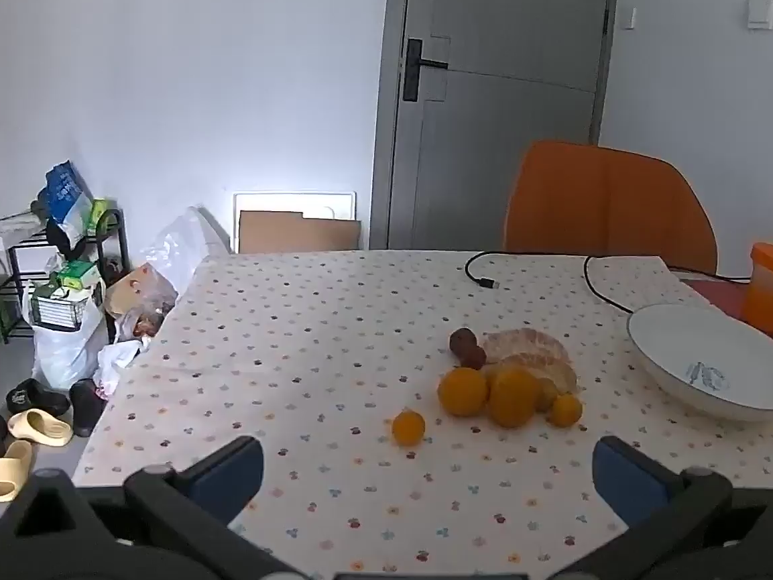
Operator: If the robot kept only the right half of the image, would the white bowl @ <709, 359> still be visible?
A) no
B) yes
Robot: B)
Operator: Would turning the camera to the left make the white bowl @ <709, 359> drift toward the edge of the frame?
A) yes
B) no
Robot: A)
